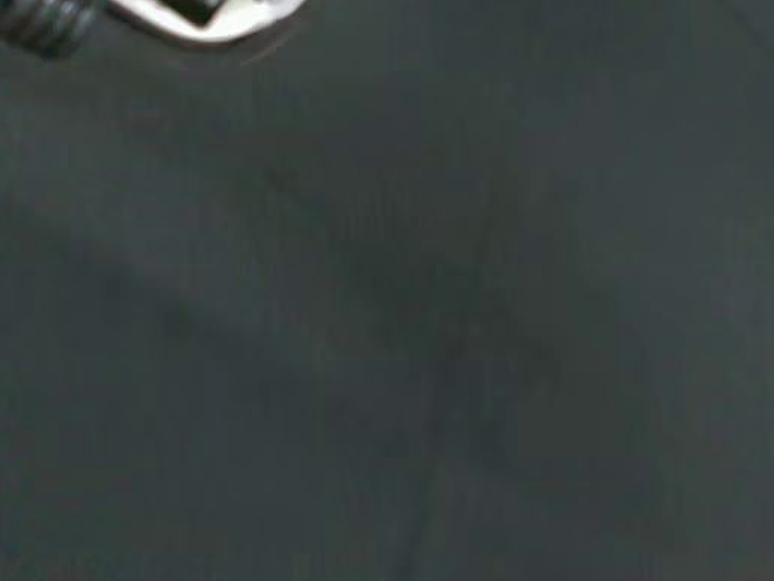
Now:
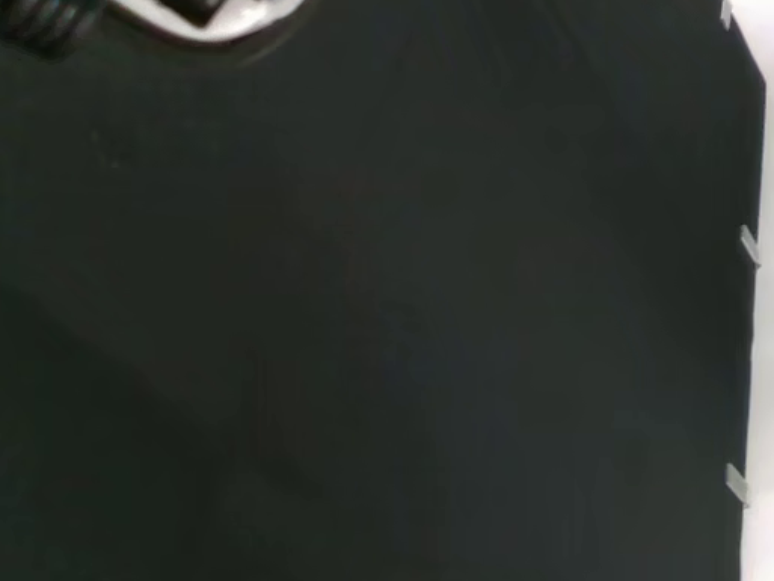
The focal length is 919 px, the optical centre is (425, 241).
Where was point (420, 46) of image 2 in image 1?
[542, 27]
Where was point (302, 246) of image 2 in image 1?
[465, 242]
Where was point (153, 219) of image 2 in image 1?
[326, 243]
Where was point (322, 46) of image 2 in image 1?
[447, 50]
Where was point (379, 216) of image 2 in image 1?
[533, 200]
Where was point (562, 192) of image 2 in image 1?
[717, 139]
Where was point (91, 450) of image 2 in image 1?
[313, 459]
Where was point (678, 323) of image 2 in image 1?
out of view
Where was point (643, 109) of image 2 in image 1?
out of view
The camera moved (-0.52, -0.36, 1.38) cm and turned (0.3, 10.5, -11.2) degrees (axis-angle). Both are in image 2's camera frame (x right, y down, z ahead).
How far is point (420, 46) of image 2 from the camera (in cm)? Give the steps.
Match in image 1: (542, 27)
Lens distortion: small
With the camera's turn undone = (542, 27) rotated by (-0.3, -10.5, 11.2) degrees = (412, 44)
Shift in x = 412 - 420 = -8 px, too small to triangulate
Estimated depth ≈ 51.7 cm
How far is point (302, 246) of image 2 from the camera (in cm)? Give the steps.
Match in image 1: (465, 242)
Lens distortion: small
With the camera's turn undone = (465, 242) rotated by (-0.3, -10.5, 11.2) degrees = (295, 238)
Shift in y = 238 - 246 = -8 px, too small to triangulate
Estimated depth ≈ 41.0 cm
